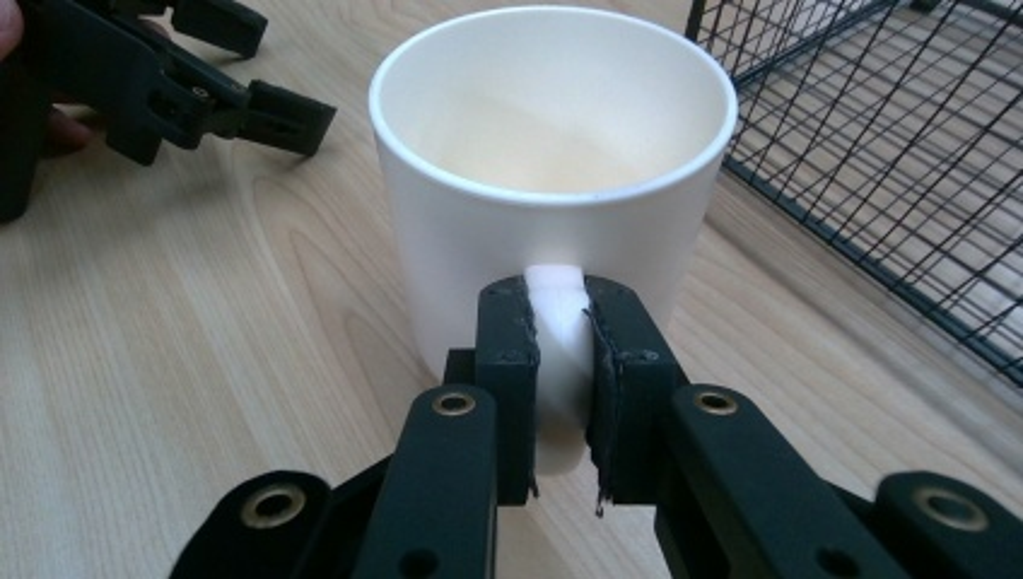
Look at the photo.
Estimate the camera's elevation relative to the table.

16.8 cm

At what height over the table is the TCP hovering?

6.9 cm

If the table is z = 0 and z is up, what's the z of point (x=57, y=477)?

0.0 cm

